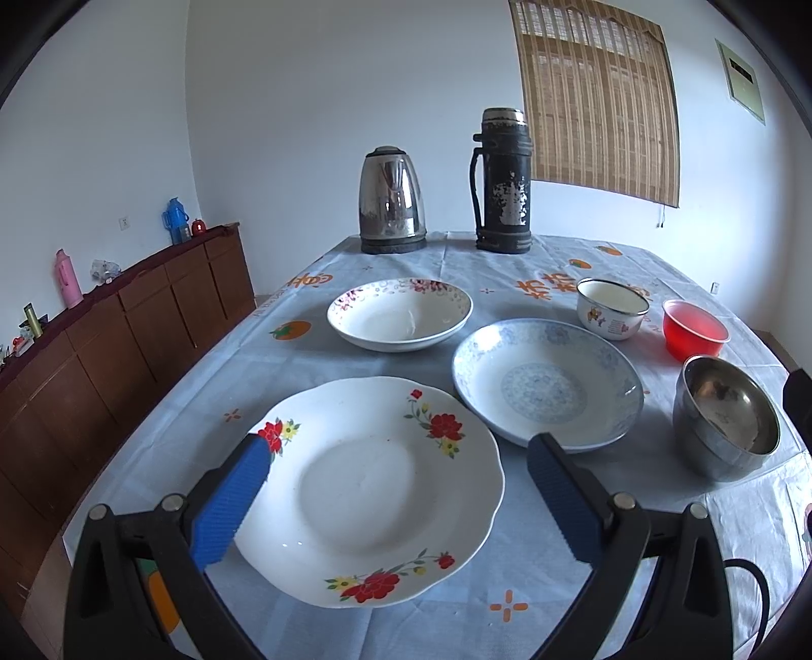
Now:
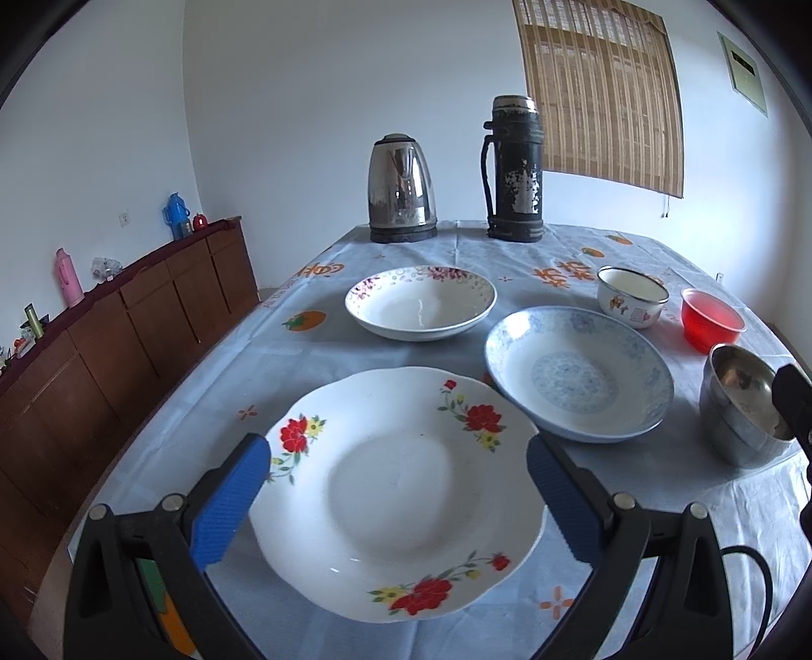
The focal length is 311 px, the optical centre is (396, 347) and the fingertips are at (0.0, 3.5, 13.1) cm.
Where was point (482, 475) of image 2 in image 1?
[440, 480]
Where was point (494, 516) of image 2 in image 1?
[447, 518]
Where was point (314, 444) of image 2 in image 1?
[288, 445]
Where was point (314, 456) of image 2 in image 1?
[287, 456]
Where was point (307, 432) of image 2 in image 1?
[282, 435]
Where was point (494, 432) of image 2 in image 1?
[454, 440]
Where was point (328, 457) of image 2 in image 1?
[300, 457]
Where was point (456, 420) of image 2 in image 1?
[420, 427]
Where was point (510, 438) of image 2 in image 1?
[468, 446]
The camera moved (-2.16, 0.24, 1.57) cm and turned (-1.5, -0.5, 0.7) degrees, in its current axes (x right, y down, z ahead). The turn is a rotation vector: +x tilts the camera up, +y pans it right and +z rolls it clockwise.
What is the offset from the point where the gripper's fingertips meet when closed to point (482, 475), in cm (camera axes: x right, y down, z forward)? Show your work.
In image 1: (440, 480)
Lens distortion: too large to triangulate
Depth ≈ 17.8 cm
Right of the camera ≈ 5.4 cm
Down from the camera ≈ 8.1 cm
From the fingertips = (right, down, depth) - fingertips = (5.4, 8.1, 17.8) - (0.0, 3.5, 13.1) = (5.4, 4.6, 4.7) cm
Is that point where the fingertips would close? no
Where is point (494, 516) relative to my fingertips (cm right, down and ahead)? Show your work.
In image 1: (447, 518)
Lens distortion: too large to triangulate
Depth ≈ 15.1 cm
Right of the camera ≈ 5.5 cm
Down from the camera ≈ 9.6 cm
From the fingertips = (right, down, depth) - fingertips = (5.5, 9.6, 15.1) - (0.0, 3.5, 13.1) = (5.5, 6.1, 2.0) cm
Is that point where the fingertips would close? no
